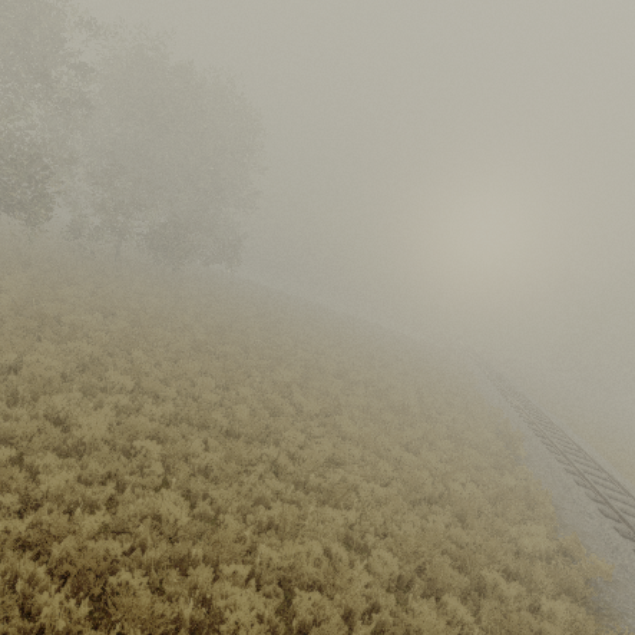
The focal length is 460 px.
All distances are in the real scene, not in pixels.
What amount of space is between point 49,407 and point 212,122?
30.6 meters

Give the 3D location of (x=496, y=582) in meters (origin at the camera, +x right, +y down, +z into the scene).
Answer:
(3.55, 5.37, 9.63)

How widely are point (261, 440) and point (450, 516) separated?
5026 millimetres

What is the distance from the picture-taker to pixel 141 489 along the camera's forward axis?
7815mm

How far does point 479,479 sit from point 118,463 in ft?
37.2

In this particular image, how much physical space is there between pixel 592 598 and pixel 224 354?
538 inches

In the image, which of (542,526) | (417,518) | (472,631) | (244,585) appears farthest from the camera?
(542,526)

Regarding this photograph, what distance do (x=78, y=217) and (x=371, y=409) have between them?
2311cm

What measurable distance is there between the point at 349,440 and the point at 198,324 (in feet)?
37.5

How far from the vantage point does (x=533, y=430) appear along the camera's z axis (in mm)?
24036

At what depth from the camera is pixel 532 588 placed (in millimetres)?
9669

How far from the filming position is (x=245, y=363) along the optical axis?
1681 centimetres

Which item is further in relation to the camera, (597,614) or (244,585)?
(597,614)

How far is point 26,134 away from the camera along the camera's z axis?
24.1 meters

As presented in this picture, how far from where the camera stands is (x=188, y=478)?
847 cm

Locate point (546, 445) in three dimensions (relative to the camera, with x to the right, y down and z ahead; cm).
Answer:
(1010, 576, 2176)

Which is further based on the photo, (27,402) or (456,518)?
(456,518)

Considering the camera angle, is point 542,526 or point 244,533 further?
point 542,526

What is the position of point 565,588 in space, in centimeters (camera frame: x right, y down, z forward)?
(496, 553, 985)

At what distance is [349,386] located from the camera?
66.1 feet

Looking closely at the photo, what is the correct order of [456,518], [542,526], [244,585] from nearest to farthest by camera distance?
[244,585], [456,518], [542,526]
